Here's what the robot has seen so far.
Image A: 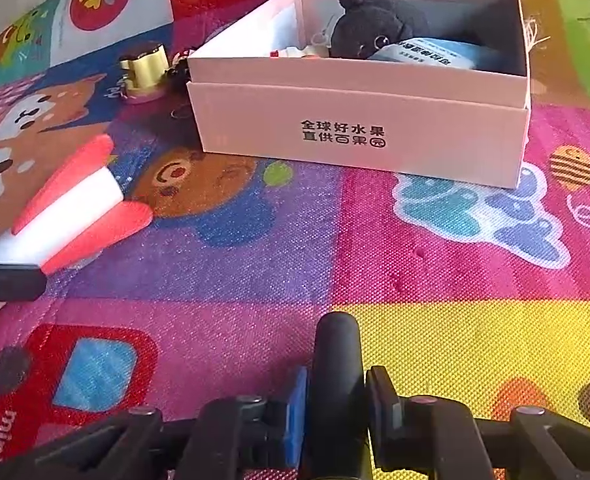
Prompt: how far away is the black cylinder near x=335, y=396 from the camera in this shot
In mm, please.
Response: About 125 millimeters

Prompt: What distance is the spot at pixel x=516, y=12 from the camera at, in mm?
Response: About 325 millimeters

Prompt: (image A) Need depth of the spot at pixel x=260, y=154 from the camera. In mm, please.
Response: About 309 millimeters

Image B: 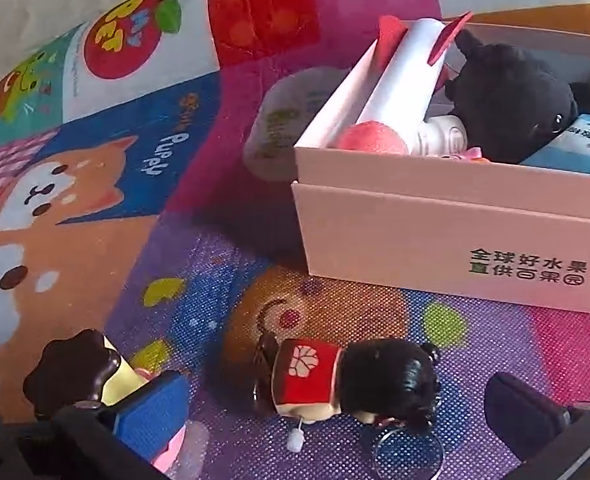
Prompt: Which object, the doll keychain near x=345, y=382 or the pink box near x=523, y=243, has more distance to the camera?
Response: The pink box

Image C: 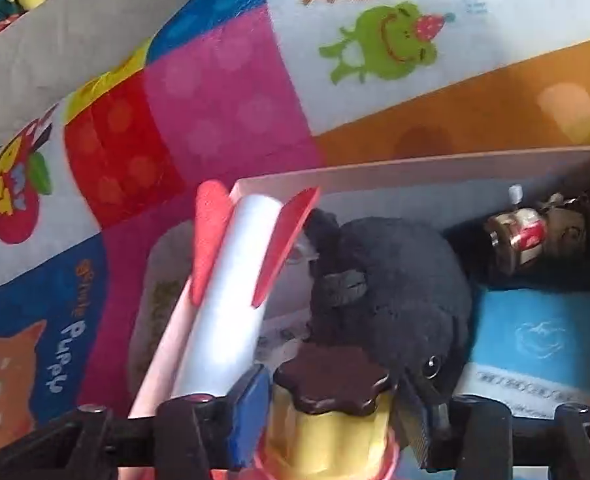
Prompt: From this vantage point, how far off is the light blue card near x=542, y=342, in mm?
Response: About 167 millimeters

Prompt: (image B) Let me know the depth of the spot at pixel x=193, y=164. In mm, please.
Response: About 350 millimeters

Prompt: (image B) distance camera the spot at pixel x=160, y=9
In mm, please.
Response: About 440 millimeters

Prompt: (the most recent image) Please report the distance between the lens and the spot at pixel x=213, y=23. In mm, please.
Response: About 311 millimeters

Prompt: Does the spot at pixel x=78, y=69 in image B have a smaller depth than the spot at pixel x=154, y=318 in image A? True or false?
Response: False

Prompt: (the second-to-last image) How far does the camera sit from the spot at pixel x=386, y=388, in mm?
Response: About 141 millimeters

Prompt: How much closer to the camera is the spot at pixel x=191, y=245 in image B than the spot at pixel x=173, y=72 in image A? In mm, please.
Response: 130 millimeters

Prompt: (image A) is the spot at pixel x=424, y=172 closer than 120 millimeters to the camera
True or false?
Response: False

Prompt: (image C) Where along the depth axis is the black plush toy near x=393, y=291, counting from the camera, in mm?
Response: About 182 millimeters

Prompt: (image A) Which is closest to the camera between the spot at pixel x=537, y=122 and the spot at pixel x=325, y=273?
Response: The spot at pixel x=325, y=273

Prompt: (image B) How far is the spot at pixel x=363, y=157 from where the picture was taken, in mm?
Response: About 182 millimeters

